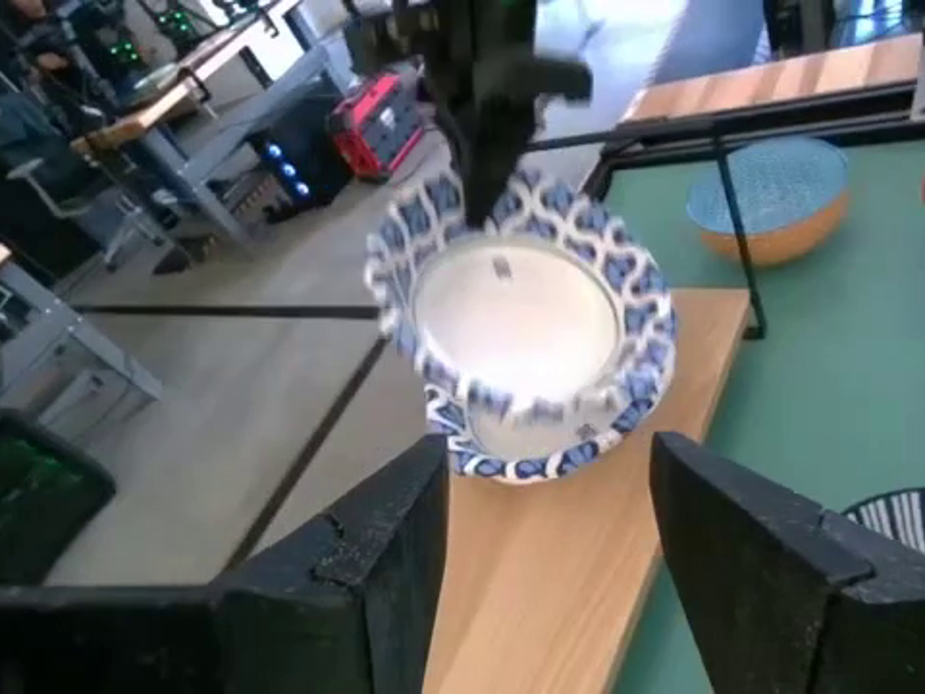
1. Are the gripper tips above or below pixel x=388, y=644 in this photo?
above
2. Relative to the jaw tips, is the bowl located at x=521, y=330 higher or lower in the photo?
higher
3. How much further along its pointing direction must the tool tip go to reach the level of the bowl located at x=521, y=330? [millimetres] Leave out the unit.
289
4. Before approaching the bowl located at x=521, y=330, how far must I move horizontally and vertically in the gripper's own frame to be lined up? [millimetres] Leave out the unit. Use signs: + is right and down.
[8, 69]
